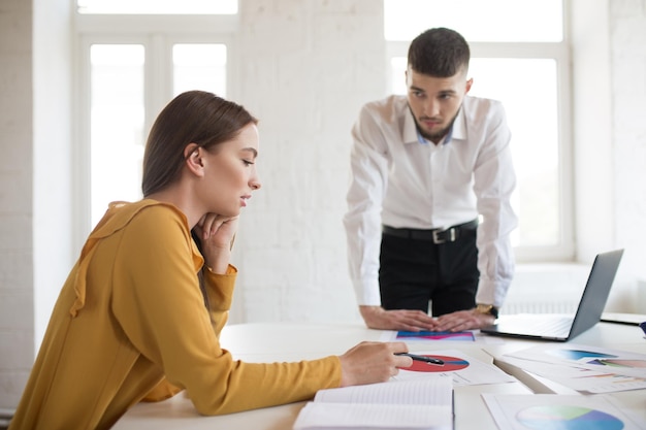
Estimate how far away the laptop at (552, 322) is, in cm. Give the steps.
Edges: (487, 334), (622, 249)
Actual size ≈ 41.7 cm
Size in the image = √((622 − 487)² + (334 − 249)²) = 160 px
Focal length ≈ 610 px
Depth = focal length × actual size ÷ size in the image = 610 × 41.7 ÷ 160 = 159.0 cm
